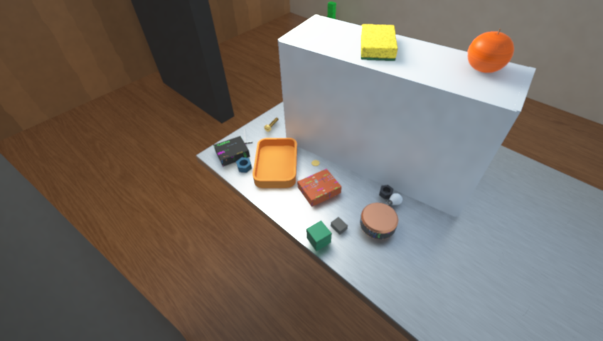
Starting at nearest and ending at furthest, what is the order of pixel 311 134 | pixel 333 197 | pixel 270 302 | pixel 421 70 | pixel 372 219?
pixel 421 70 → pixel 372 219 → pixel 333 197 → pixel 311 134 → pixel 270 302

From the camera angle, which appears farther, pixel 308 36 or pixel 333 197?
pixel 333 197

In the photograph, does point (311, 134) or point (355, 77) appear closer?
point (355, 77)

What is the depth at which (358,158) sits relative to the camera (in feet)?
2.75

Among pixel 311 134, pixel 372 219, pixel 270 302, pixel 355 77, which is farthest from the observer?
pixel 270 302

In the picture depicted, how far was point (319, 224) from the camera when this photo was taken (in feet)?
2.36

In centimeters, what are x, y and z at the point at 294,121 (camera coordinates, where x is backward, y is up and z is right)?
(-89.0, 13.7, -2.1)

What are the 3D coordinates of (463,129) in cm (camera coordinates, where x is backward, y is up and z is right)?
(-61.8, 7.9, 31.2)

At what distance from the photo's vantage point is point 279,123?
3.386 ft

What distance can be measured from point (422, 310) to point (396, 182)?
1.002ft

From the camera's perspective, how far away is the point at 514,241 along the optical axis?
72.5cm

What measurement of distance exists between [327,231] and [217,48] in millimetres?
1705

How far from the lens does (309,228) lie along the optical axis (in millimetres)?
714

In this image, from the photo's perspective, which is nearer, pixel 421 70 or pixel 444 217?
pixel 421 70

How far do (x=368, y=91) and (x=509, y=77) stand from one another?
0.26 meters

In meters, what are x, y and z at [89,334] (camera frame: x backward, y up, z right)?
(-0.327, -0.168, -0.216)

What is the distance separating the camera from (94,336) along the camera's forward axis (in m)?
0.34

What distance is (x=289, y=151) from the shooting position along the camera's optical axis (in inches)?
36.92

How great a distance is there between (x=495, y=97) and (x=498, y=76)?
0.253 feet

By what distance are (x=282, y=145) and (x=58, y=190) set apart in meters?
1.79

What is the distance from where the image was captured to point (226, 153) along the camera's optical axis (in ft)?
2.97

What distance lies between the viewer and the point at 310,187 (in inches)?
31.97

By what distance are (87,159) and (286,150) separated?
1.86 meters
